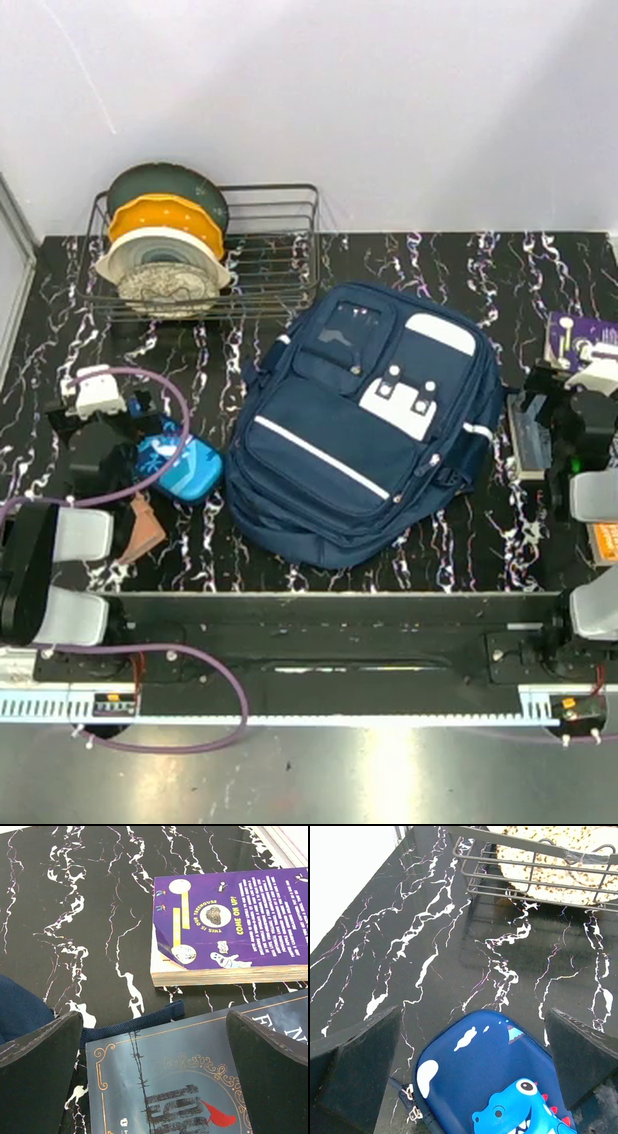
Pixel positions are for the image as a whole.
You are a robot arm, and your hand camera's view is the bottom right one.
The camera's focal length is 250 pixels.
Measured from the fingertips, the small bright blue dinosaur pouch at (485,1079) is 5.6 centimetres away.
